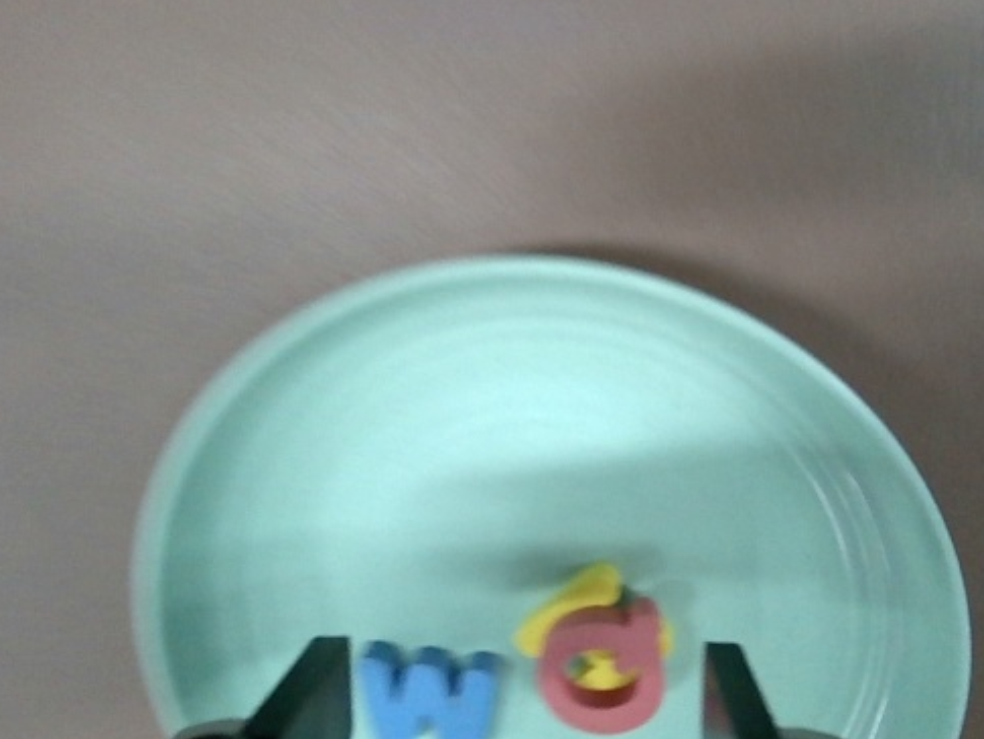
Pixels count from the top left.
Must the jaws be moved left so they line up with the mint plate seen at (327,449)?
yes
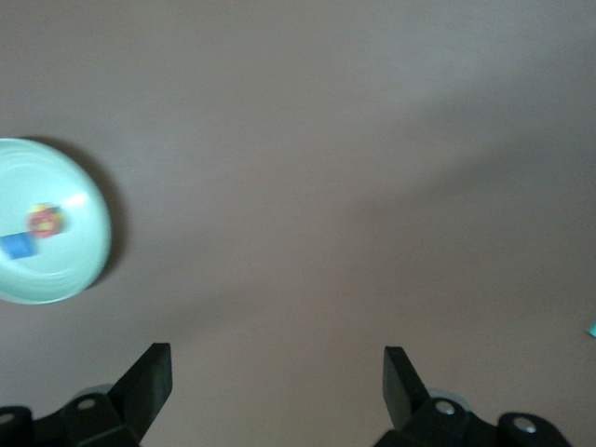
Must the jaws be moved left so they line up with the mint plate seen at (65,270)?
yes
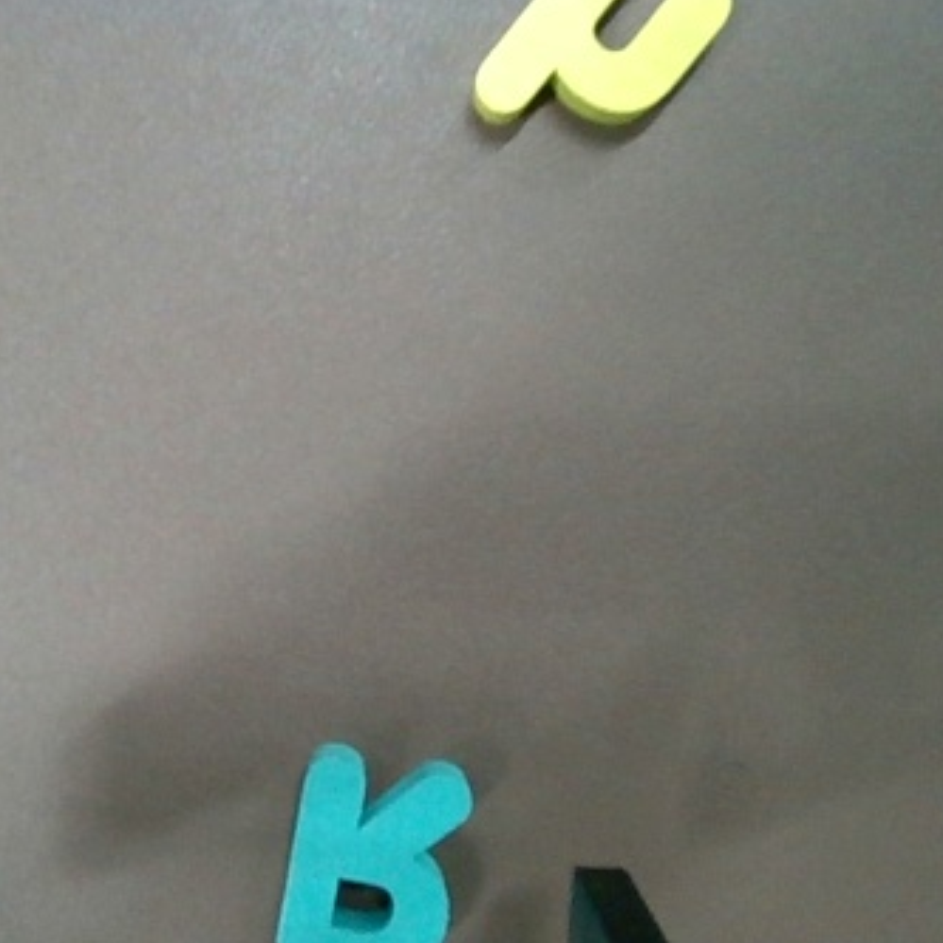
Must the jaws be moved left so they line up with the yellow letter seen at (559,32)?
no
